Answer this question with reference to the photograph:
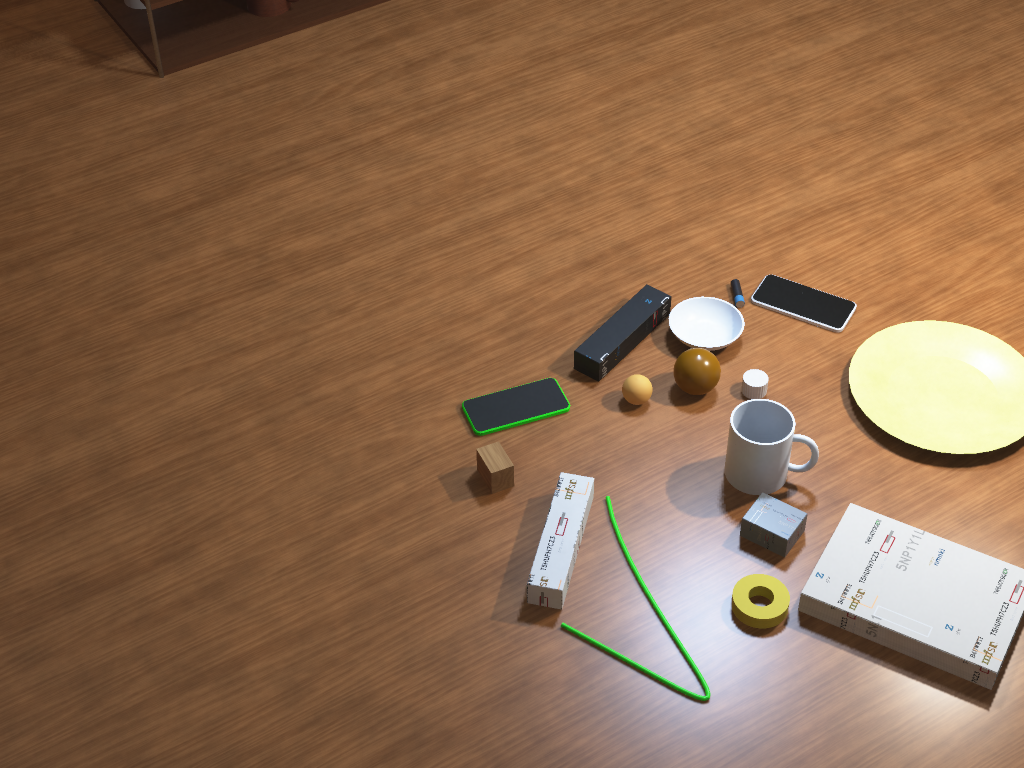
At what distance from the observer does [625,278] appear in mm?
2498

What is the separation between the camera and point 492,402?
229.7 cm

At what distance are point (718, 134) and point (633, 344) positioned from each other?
1.833 ft

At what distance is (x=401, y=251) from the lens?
8.366 ft

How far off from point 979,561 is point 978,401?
323mm

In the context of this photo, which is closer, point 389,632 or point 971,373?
point 389,632

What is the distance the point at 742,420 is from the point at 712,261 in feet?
1.357

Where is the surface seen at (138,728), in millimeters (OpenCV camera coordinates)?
(-441, 407, 1926)

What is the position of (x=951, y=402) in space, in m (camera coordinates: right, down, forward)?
(0.618, 0.026, 2.294)

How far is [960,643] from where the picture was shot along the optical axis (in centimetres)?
195.9

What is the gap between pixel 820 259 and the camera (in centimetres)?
252.6

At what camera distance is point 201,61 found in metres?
2.931

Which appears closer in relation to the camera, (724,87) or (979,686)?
(979,686)

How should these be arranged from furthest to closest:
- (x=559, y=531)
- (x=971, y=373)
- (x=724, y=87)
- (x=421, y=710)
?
(x=724, y=87) > (x=971, y=373) > (x=559, y=531) > (x=421, y=710)

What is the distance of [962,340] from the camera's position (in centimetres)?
237.0

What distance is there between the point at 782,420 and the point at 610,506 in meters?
0.257

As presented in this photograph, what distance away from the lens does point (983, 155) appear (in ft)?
8.900
